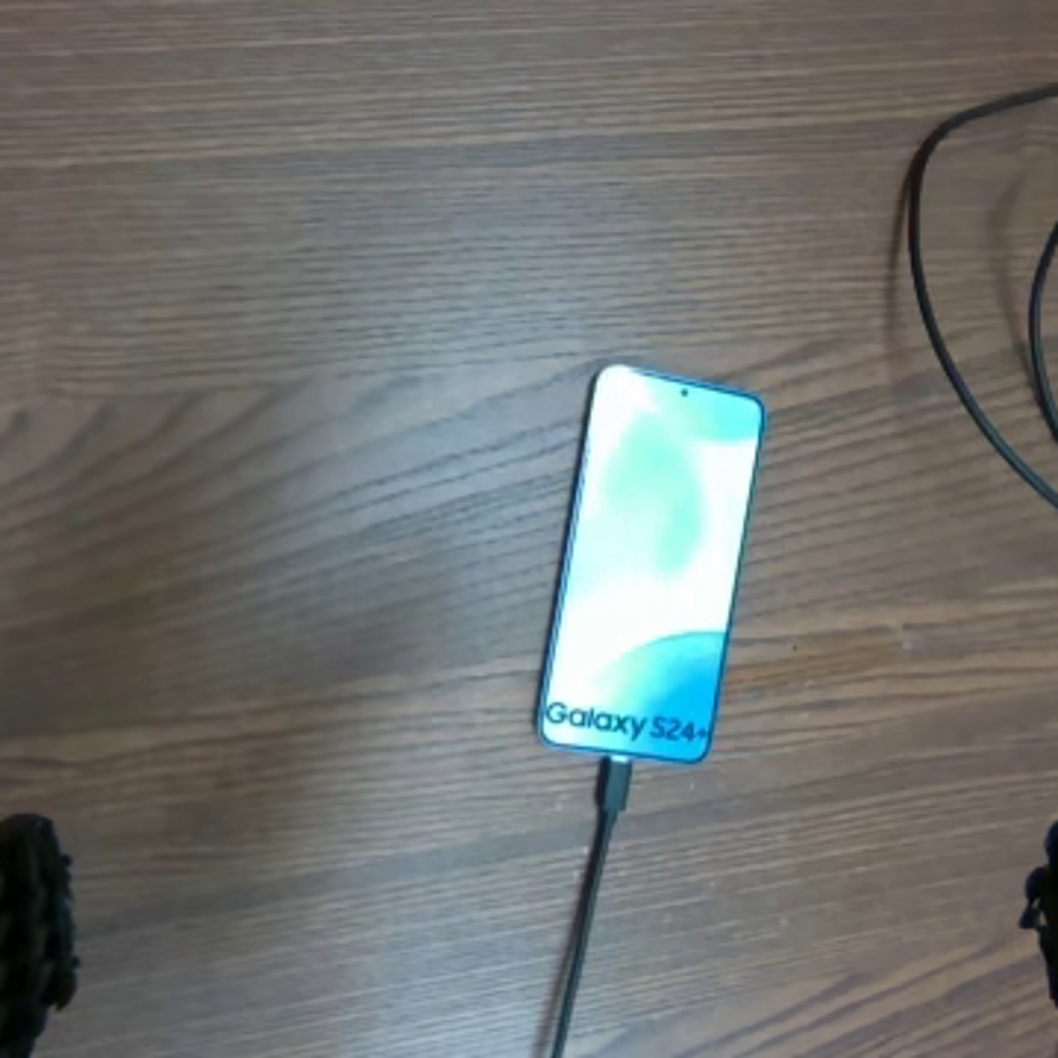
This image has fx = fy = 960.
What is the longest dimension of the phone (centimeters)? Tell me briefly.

I make the phone about 15.7 cm.

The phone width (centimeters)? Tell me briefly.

Probably around 7.4 cm.

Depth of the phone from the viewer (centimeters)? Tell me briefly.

It's about 39.7 cm away.

